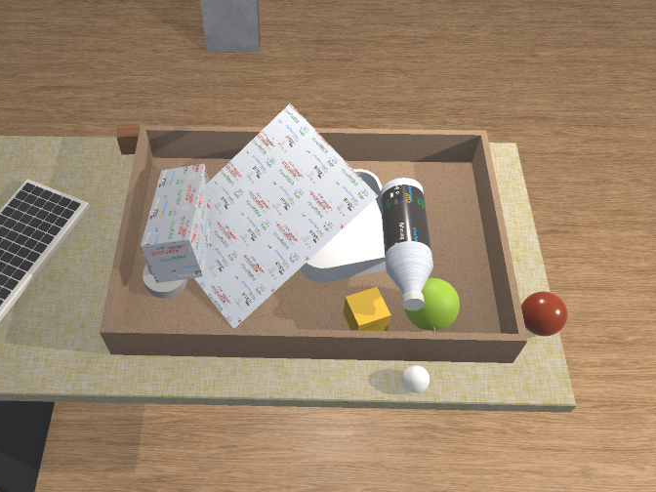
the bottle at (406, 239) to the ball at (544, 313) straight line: 228 mm
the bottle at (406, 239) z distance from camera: 973 mm
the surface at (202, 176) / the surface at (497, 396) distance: 557 mm
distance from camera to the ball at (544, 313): 989 mm
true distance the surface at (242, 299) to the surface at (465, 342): 334 mm
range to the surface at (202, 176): 1053 mm
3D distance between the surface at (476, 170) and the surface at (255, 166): 401 mm
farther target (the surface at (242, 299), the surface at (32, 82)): the surface at (32, 82)
